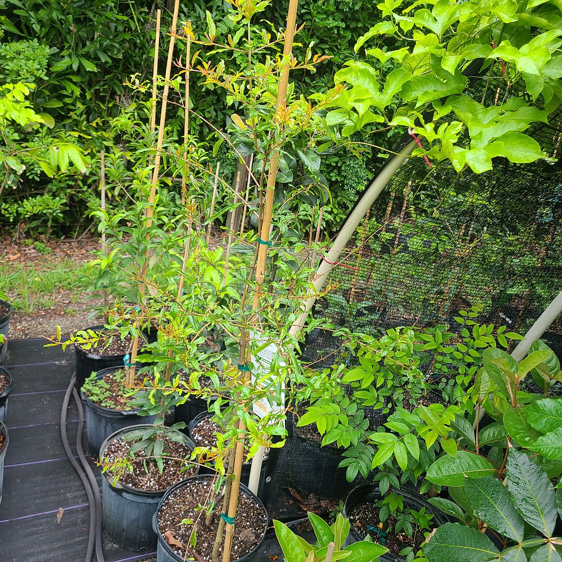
Longest side of the black nursery pot rim at pixel [374, 493] — how long, in feet? approx. 0.9 feet
If you stretched a string from the black nursery pot rim at pixel [374, 493] straight to the black plastic nursery pot at pixel [128, 508], how long would it be, in feet? approx. 2.4 feet
From the camera, how far is the black plastic nursery pot at pixel [128, 508], in feet? approx. 6.5 feet
